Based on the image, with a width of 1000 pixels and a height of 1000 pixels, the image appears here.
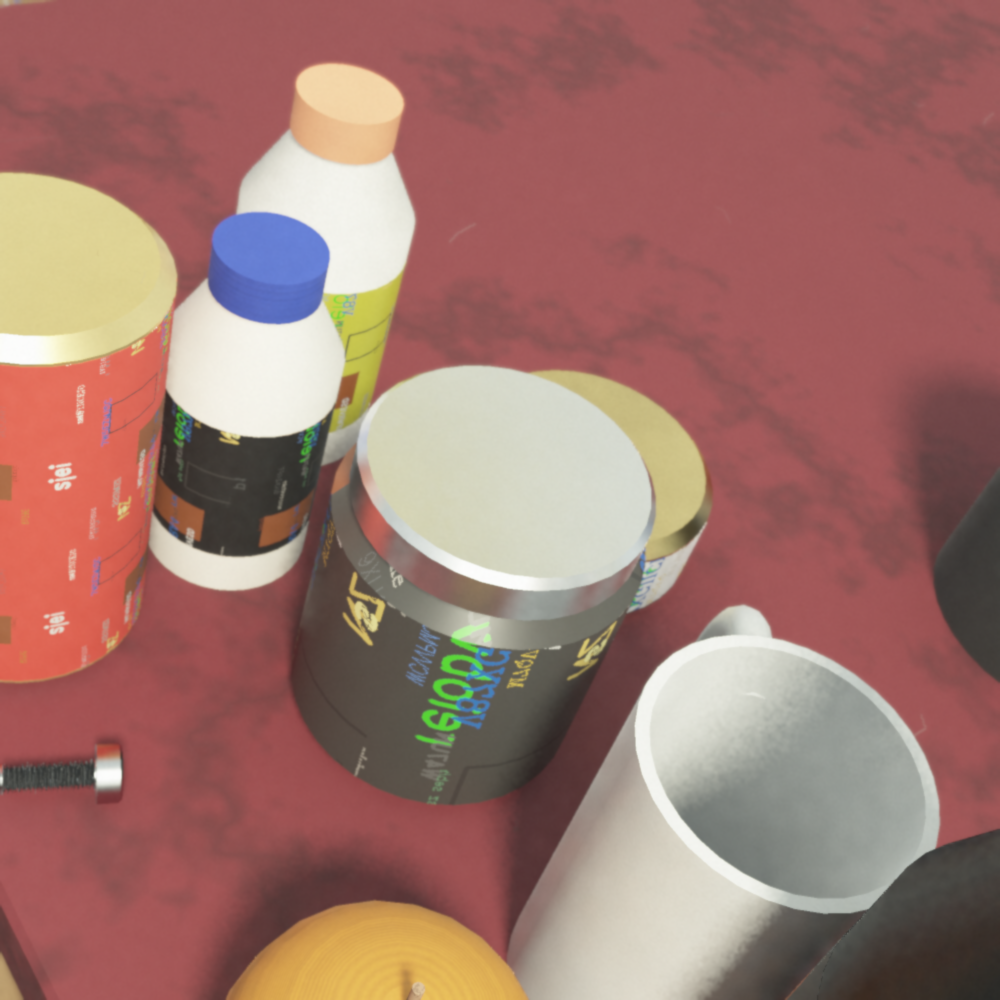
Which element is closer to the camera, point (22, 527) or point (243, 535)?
point (22, 527)

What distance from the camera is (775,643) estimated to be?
1.011 feet

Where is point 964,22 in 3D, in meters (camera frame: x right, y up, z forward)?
(0.286, 0.294, 0.856)

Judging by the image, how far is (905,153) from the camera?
71.6 centimetres

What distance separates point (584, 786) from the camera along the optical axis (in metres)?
0.396

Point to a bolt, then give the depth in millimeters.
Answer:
[71,775], 348 millimeters

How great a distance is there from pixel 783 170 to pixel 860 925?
50.0cm

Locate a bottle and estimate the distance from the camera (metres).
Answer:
[247,406], 0.360 metres

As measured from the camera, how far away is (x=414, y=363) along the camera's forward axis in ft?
1.656

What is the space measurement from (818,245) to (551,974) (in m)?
0.405

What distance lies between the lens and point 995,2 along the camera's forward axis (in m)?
0.891

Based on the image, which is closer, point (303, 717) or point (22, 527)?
point (22, 527)

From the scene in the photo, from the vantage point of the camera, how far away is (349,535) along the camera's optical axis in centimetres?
33.4

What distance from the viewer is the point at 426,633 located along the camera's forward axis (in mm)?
325

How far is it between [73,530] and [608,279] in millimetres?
297

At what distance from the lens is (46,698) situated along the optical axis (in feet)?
1.222

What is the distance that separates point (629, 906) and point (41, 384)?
16.5cm

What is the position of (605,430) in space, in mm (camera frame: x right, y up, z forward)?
(27, 18, 357)

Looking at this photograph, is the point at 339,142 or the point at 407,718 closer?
the point at 407,718
